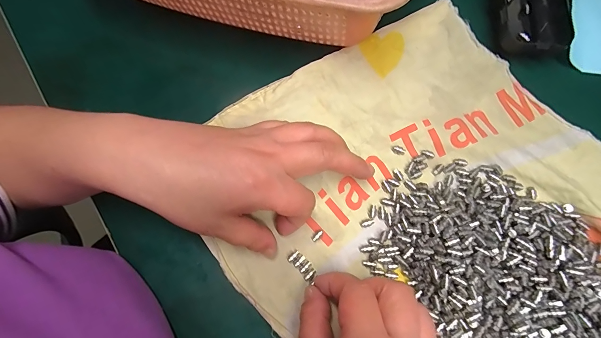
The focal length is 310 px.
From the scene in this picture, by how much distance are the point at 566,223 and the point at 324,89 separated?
21.2 cm

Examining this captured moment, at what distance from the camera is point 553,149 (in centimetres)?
25.3

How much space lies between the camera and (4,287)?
0.557 feet

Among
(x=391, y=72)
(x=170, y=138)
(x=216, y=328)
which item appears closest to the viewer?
(x=170, y=138)

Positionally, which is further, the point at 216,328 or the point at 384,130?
the point at 384,130

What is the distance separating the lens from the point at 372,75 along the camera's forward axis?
26.7 cm

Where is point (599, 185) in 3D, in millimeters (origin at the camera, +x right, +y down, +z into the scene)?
(235, 13, 243)

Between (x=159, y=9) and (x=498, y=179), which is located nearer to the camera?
(x=498, y=179)

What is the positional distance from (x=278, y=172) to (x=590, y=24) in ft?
1.018

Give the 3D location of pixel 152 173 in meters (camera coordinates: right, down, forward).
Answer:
(-0.082, 0.003, 0.171)

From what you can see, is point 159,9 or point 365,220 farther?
point 159,9

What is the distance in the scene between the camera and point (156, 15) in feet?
0.962

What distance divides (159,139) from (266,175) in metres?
0.065

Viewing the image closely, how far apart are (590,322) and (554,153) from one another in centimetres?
12.5

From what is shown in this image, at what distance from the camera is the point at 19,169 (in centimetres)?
20.1

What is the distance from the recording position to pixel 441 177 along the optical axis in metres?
0.249

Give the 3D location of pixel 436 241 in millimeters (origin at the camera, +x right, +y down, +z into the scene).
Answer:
(96, 52, 219)

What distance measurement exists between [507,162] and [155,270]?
0.285 metres

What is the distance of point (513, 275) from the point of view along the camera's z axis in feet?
0.717

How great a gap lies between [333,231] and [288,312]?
0.066 metres

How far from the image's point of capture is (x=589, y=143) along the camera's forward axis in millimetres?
250

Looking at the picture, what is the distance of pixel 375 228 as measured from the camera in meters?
0.240

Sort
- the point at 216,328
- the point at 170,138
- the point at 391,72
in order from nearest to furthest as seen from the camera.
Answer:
the point at 170,138 → the point at 216,328 → the point at 391,72
